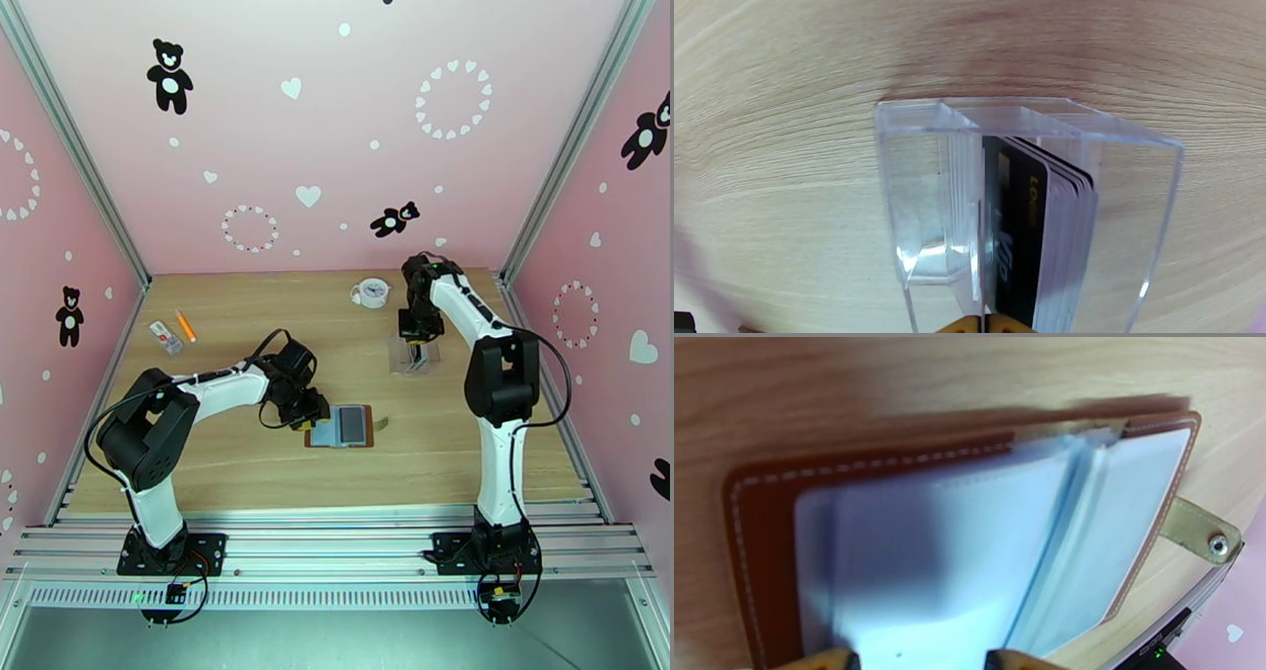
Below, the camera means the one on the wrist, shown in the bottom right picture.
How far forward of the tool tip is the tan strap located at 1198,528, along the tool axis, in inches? 2.5 in
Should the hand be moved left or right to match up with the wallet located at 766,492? Left
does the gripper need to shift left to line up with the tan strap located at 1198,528 No
